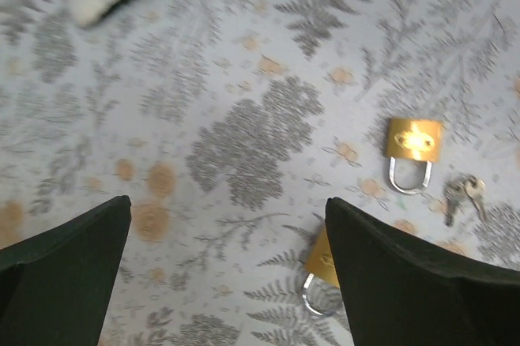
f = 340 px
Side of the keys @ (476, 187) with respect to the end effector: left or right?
Right for the keys @ (476, 187).
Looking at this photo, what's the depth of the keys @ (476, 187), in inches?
The camera is 10.0 inches from the keys @ (476, 187).
